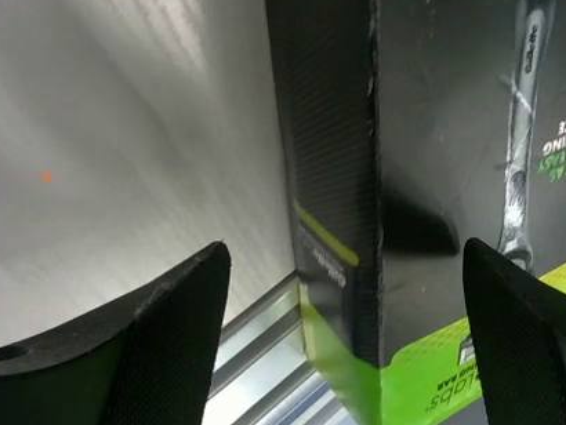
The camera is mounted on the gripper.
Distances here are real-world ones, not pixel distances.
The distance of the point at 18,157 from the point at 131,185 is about 2.9 centimeters.
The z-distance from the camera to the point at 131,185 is 15.6 centimeters.
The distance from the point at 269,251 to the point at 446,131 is 8.5 centimeters.
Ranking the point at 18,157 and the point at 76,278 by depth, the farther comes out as the point at 76,278.
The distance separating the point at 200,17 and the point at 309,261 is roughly 8.2 centimeters.
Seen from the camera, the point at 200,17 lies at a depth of 14.2 centimeters.
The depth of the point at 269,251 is 19.1 centimeters.
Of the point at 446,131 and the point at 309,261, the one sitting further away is the point at 309,261.
